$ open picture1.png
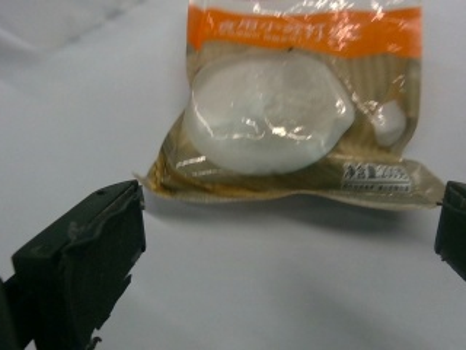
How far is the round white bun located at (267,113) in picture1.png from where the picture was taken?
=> Depth: 159 mm.
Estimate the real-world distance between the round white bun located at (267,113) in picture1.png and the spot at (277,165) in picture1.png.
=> I get 29 mm.
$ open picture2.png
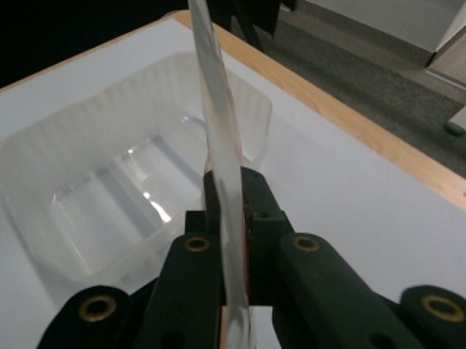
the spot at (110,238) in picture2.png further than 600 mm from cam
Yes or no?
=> no
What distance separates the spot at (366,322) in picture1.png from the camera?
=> I'd estimate 134 mm.
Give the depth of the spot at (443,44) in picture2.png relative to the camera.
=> Roughly 1512 mm.
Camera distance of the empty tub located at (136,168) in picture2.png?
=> Close to 361 mm.
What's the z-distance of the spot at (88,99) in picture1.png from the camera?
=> Its depth is about 228 mm.
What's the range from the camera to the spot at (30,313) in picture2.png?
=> Around 267 mm.
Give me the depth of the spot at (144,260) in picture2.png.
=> The depth is 297 mm.
